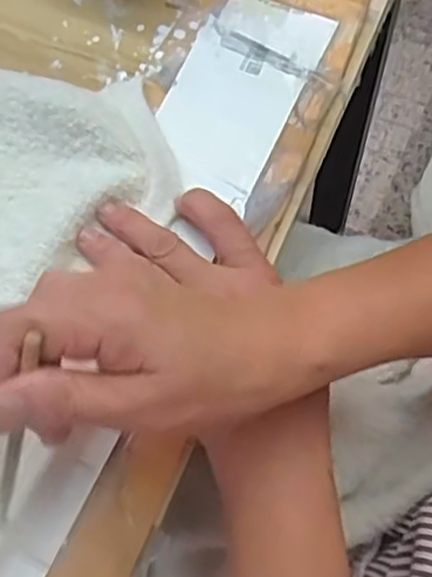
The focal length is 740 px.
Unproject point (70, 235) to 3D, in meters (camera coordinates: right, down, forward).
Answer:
(-0.081, -0.030, 0.410)

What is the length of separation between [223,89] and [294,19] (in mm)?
74

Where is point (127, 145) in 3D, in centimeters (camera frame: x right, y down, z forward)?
(-5.3, -8.4, 43.2)

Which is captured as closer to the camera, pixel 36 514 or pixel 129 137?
pixel 36 514

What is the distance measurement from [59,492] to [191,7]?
12.52 inches

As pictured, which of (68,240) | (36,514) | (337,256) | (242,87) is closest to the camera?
(36,514)

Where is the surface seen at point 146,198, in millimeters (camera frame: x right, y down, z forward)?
(-40, -52, 423)

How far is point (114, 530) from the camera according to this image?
1.198 feet

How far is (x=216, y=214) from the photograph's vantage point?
408 mm

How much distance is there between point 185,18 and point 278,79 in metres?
0.082

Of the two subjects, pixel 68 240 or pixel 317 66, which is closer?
pixel 68 240

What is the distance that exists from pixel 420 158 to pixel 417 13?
0.294 meters

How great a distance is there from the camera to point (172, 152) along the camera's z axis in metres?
0.436

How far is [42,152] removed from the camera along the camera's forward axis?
17.49 inches

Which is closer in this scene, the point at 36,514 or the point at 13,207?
the point at 36,514

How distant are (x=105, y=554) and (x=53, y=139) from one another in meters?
0.234

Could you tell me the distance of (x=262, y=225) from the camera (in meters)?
0.425

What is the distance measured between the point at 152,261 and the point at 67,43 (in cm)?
18.4

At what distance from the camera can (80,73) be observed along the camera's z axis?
47.5 cm

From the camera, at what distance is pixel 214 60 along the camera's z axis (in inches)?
18.14

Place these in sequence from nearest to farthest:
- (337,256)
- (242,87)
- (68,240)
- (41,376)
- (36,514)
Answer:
(41,376)
(36,514)
(68,240)
(242,87)
(337,256)

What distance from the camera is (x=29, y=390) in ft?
0.900

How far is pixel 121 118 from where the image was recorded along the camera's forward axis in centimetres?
43.8
